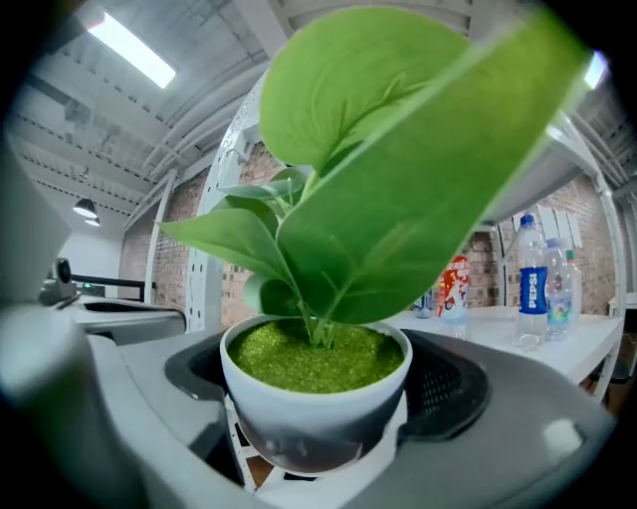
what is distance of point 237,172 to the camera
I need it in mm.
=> Roughly 205 mm
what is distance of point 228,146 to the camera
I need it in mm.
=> Roughly 191 mm
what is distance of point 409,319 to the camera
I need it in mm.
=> Roughly 450 mm
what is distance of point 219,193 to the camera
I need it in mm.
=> Roughly 177 mm
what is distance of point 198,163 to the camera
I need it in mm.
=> Roughly 1413 mm
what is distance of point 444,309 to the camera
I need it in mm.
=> Roughly 220 mm
